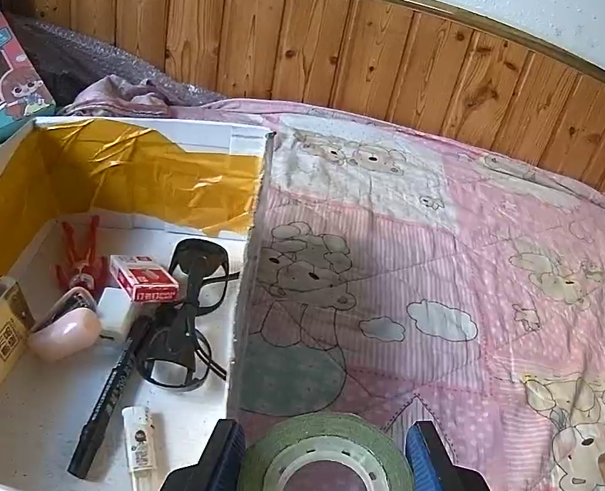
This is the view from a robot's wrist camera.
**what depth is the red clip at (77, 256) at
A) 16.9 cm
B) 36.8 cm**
B)

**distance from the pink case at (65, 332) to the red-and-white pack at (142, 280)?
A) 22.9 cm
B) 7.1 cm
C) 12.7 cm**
B)

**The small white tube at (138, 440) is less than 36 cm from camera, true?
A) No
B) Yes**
B)

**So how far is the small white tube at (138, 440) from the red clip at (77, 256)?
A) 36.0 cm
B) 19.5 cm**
B)

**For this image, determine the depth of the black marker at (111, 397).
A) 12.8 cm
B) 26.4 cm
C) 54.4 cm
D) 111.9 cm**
B)

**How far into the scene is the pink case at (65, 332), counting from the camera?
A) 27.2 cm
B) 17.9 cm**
A)

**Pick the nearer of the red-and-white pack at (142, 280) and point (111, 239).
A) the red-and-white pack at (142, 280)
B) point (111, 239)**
A)

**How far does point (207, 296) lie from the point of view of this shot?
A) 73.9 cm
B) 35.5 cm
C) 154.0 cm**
B)

